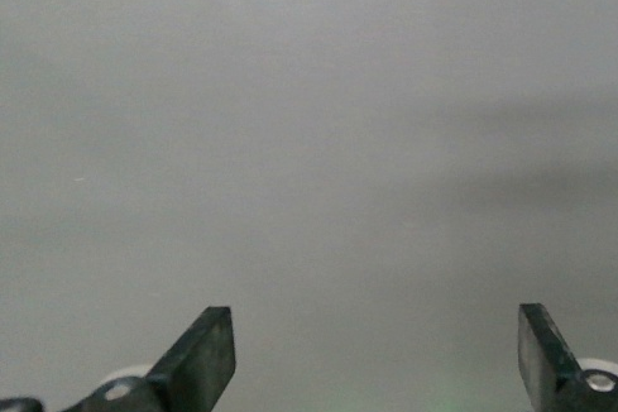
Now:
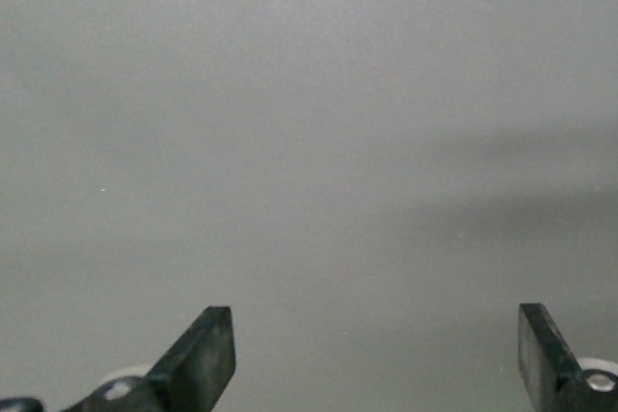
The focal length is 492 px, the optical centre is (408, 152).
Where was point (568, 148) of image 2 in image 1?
[511, 149]
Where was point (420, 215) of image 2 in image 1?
[376, 207]
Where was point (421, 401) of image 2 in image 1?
[378, 373]
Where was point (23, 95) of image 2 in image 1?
[7, 90]
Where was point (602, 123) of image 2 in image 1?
[542, 127]
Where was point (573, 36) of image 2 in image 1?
[516, 47]
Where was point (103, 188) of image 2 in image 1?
[84, 177]
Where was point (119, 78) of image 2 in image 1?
[97, 77]
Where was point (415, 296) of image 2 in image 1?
[372, 279]
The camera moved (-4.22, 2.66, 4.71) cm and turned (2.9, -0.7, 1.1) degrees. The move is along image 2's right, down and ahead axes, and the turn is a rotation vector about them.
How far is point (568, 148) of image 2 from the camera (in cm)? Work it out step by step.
Match in image 1: (511, 149)
Lens distortion: small
Corrected for the turn = (511, 149) rotated by (-2.9, 0.7, -1.1) degrees = (518, 172)
Shift in x = 518 − 568 = -50 px
Pixels from centre = 518 − 408 = 110 px
Depth = (focal length × move right − pixels from centre × move ahead) / shift = (492 × (-4.22) − 110 × 4.71) / (-50) = (-2076.24 − 518.1) / (-50) = -2594.34 / (-50) = 51.9 cm
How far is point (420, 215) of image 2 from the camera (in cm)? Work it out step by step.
Match in image 1: (376, 207)
Lens distortion: small
Corrected for the turn = (376, 207) rotated by (-2.9, 0.7, -1.1) degrees = (383, 233)
Shift in x = 383 − 420 = -37 px
Pixels from centre = 383 − 408 = -25 px
Depth = (focal length × move right − pixels from centre × move ahead) / shift = (492 × (-4.22) − (-25) × 4.71) / (-37) = (-2076.24 − (-117.75)) / (-37) = -1958.49 / (-37) = 52.9 cm
